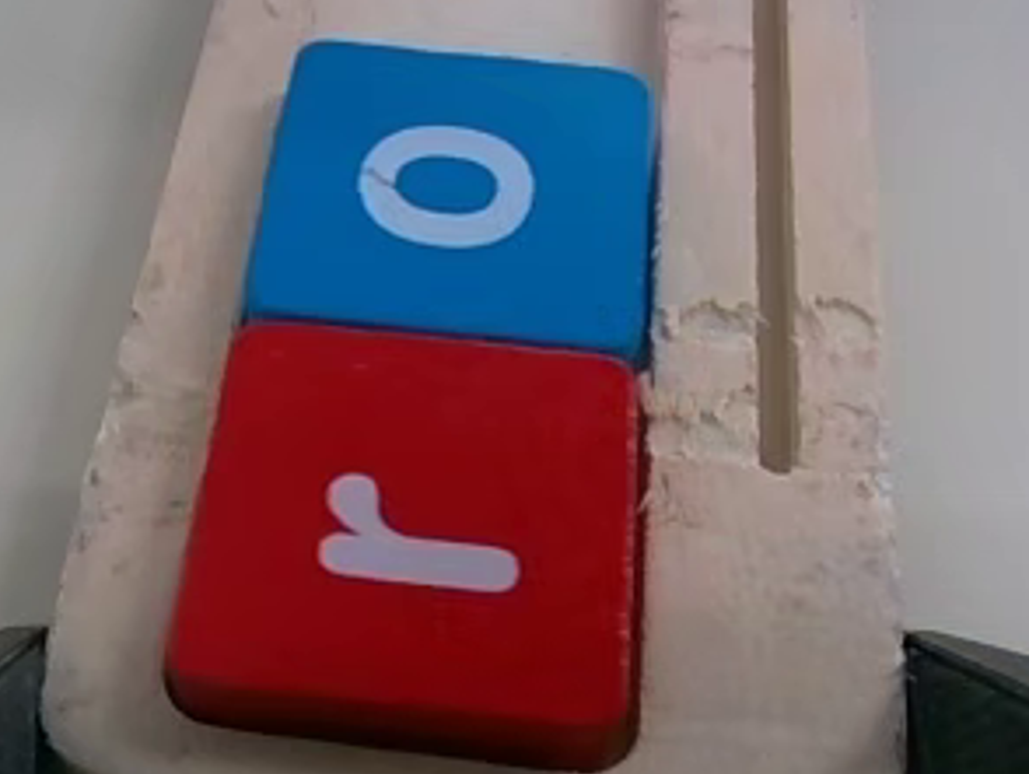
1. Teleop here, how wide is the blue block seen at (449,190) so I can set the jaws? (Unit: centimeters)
3.0 centimeters
